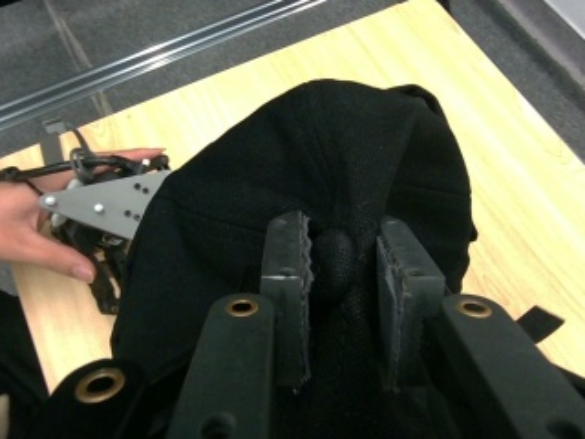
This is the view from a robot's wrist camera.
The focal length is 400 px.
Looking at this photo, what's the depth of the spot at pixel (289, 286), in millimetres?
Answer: About 77 millimetres from the camera.
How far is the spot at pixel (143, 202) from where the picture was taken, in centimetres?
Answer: I'd say 28.5 centimetres.
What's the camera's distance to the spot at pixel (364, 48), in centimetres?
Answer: About 50.2 centimetres from the camera.
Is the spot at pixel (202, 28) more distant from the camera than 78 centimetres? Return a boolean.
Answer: true
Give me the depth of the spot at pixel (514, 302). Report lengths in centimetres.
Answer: Roughly 38.7 centimetres from the viewpoint.
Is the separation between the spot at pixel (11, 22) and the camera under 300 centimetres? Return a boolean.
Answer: true
